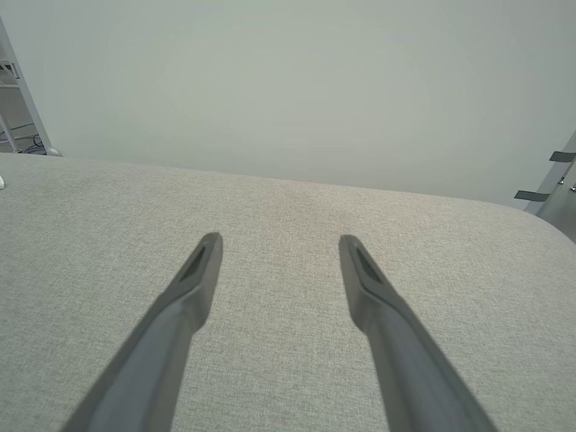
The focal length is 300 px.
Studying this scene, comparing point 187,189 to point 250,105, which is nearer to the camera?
point 187,189

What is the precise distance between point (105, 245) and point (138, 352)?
28.1cm

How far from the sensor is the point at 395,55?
51.4cm

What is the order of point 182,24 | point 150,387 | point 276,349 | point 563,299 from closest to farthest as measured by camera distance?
point 150,387, point 276,349, point 563,299, point 182,24

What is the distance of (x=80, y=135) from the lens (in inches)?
27.58

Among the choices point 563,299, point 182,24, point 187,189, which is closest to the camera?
point 563,299

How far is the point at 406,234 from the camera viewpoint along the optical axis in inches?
14.15

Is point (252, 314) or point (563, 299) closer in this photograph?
point (252, 314)

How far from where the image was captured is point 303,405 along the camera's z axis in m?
0.199

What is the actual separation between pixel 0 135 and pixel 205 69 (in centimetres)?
153.8

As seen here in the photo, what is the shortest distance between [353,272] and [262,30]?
21.77 inches

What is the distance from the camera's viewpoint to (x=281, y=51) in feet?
1.742

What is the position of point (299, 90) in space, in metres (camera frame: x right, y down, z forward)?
(0.022, -0.242, 0.570)

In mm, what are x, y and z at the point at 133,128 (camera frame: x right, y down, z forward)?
(-363, -207, 666)

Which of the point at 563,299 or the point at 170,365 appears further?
the point at 563,299

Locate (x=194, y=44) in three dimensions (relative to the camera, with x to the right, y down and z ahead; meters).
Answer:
(-0.176, -0.326, 0.542)

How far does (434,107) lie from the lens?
55.7cm

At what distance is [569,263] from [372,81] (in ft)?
1.308

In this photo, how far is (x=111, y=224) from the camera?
32.3cm

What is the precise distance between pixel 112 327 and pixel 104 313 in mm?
18

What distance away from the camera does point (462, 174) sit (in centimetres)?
62.5

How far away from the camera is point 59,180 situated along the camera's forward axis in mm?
396

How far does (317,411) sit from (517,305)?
8.87 inches
